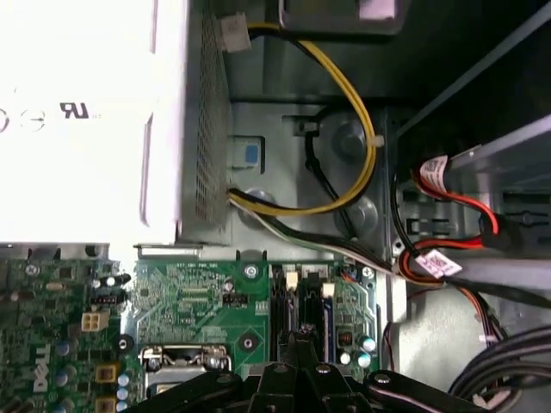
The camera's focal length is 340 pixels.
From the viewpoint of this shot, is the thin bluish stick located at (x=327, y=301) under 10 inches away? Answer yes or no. Yes.
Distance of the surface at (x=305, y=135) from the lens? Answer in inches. ~9.3 inches.
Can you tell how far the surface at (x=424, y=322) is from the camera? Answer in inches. ~9.1 inches.
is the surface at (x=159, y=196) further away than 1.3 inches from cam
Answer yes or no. Yes.
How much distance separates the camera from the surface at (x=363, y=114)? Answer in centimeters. ~15.5 centimeters.
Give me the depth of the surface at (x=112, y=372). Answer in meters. ~0.196 meters.
